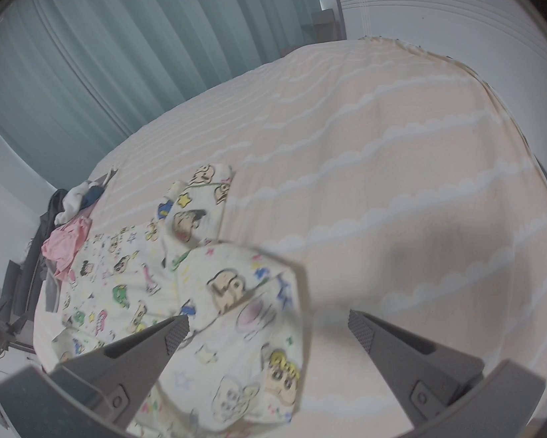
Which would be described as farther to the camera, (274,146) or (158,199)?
(158,199)

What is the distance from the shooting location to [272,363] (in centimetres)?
12.0

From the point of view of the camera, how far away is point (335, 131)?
0.20 m

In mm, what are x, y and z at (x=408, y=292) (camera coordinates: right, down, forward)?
(107, 55, 107)

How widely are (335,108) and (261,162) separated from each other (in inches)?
5.33

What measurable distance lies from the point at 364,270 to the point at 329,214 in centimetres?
6.4

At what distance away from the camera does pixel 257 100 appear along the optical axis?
1.381ft

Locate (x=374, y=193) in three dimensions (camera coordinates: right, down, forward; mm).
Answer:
(96, -25, 150)

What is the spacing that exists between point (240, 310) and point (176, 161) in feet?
1.31

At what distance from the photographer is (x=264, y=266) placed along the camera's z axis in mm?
139

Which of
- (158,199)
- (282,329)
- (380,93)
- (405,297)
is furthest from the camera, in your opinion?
(158,199)

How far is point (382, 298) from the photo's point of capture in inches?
4.46

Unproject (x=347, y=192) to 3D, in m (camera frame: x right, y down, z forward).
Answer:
(0.074, -0.027, 0.166)

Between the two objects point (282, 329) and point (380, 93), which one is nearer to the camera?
point (282, 329)

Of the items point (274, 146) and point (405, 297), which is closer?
point (405, 297)

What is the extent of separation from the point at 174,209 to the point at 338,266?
0.762ft

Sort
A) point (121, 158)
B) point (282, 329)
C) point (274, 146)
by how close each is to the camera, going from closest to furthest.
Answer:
point (282, 329) → point (274, 146) → point (121, 158)

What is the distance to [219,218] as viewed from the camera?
0.22 meters

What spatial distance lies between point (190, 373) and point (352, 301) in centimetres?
16.8

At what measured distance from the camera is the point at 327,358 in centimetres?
11.0

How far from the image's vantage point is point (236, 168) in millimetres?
275

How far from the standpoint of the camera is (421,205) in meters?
0.13

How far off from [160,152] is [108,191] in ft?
0.92
